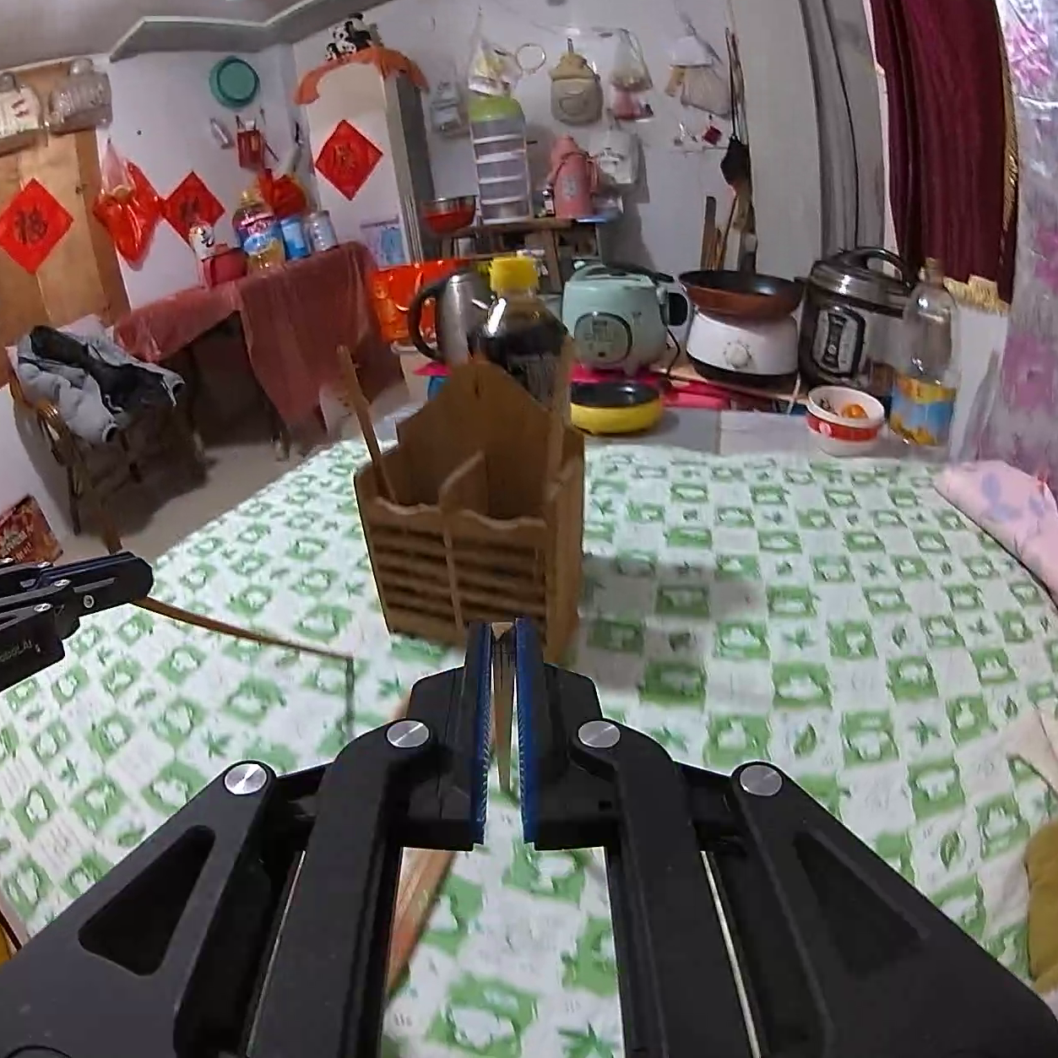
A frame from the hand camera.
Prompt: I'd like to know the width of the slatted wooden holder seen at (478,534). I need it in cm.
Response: Approx. 15.2 cm.

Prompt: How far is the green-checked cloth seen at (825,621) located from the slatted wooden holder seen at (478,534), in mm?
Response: Approx. 282 mm.

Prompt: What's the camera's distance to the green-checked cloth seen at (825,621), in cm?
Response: Approx. 34.8 cm.

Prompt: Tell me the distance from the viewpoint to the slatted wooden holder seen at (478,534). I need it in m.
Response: Approx. 0.325 m.

